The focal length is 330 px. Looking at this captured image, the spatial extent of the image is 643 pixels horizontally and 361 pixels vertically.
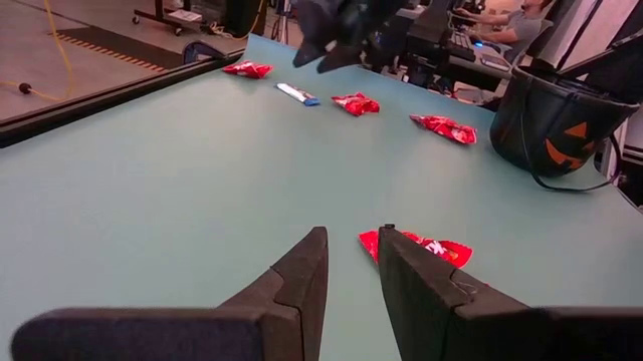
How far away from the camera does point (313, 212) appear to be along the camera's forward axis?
325 millimetres

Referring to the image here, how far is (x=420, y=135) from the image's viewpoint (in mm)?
546

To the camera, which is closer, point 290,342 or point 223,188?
point 290,342

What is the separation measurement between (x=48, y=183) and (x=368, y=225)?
0.289 meters

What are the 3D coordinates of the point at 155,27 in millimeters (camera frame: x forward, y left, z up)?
(3762, 1973, 1831)

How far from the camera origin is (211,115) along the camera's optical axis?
17.54 inches

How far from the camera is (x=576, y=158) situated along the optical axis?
471 millimetres

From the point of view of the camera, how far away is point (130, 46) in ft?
10.246

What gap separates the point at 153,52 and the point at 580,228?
3.594 meters

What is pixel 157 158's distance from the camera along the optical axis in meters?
0.339

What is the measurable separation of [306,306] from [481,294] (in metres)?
0.034

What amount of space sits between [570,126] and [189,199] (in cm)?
49.5

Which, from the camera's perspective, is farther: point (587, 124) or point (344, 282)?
point (587, 124)

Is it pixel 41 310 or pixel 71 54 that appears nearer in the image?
pixel 41 310

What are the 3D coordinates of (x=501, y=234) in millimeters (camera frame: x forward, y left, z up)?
(361, -198, -56)

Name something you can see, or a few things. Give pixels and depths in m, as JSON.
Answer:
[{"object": "red candy", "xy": [453, 252], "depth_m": 0.291}]

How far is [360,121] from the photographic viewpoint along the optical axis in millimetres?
541

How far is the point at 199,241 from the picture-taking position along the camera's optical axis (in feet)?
0.861
